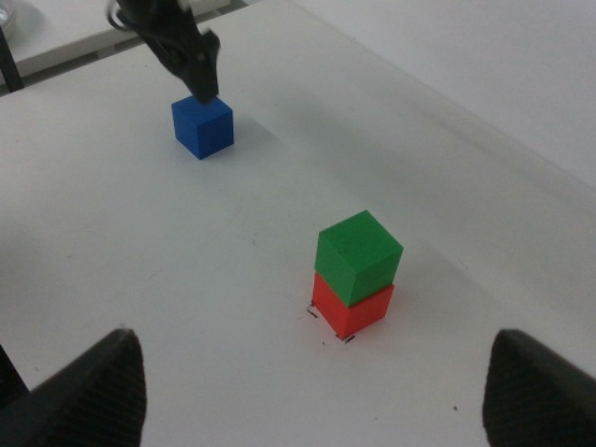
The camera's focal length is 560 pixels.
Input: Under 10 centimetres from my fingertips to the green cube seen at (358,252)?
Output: no
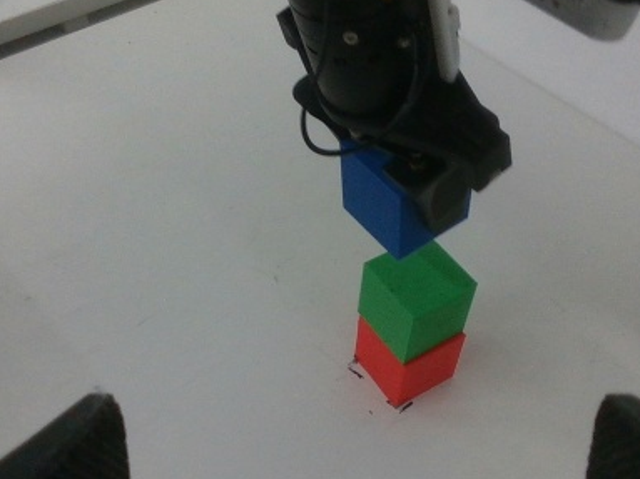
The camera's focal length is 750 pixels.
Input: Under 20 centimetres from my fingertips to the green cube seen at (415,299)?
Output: no
